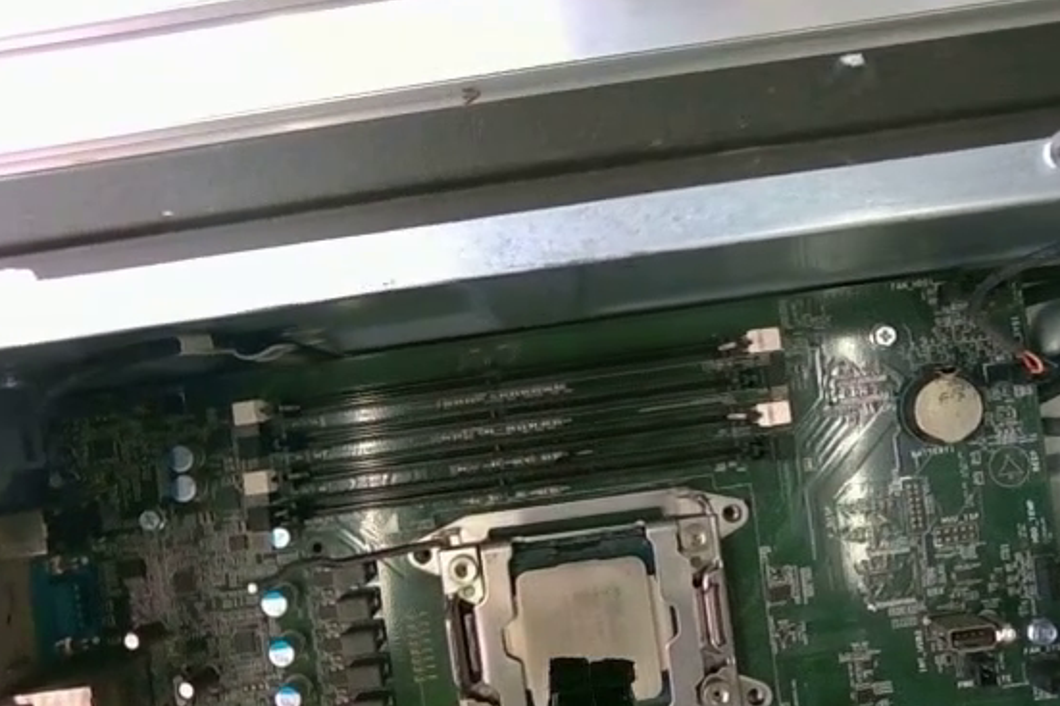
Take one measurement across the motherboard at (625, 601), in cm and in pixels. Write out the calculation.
True span ≈ 30.2 cm
Edge pixels: (45, 661), (1059, 557)
Span in pixels = √((1059 − 45)² + (661 − 557)²) = 1019 px
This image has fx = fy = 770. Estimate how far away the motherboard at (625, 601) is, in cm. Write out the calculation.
Depth = focal length × true span ÷ span in pixels = 770 × 30.2 ÷ 1019 = 22.8 cm
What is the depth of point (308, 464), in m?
0.230
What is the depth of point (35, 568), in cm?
22.4
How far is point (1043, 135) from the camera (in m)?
0.081
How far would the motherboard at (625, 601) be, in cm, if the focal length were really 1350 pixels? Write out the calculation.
Depth = focal length × true span ÷ span in pixels = 1350 × 30.2 ÷ 1019 = 40.0 cm
